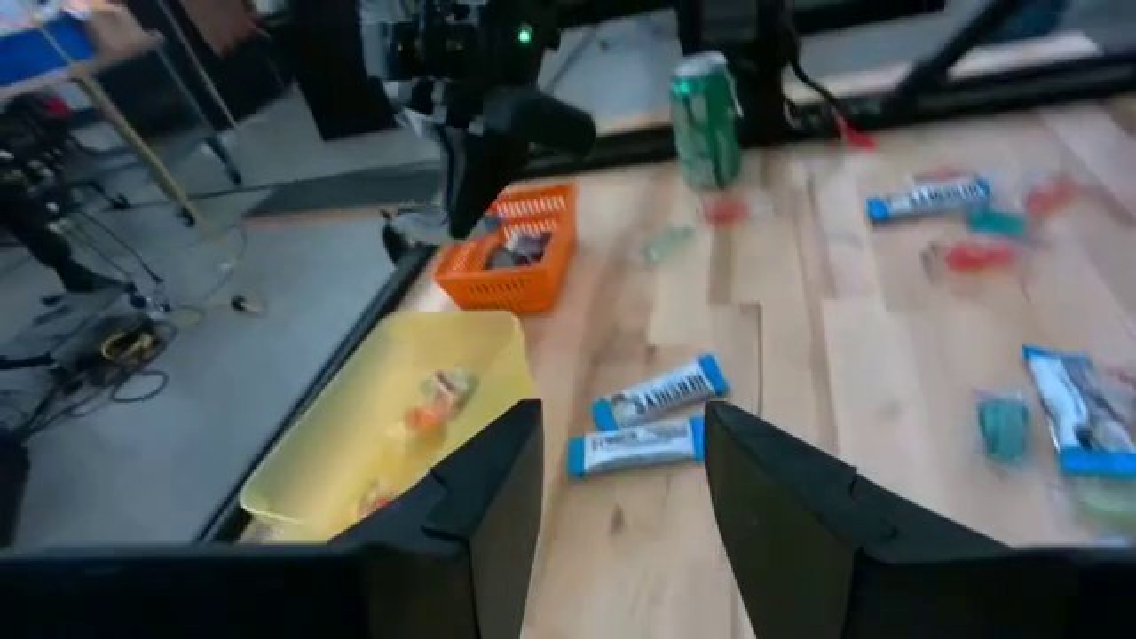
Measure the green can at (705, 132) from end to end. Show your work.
Actual size ≈ 13.1 cm
Endpoints: (699, 54), (710, 188)
Size in pixels = √((710 - 699)² + (188 - 54)²) = 134 px
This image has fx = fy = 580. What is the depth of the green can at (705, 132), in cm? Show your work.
Depth = focal length · actual size / size in pixels = 580 · 13.1 / 134 = 56.7 cm
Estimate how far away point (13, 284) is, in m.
3.35
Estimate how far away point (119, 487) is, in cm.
189.5
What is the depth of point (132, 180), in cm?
423.6
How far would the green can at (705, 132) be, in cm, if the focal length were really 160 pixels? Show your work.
Depth = focal length · actual size / size in pixels = 160 · 13.1 / 134 = 15.6 cm
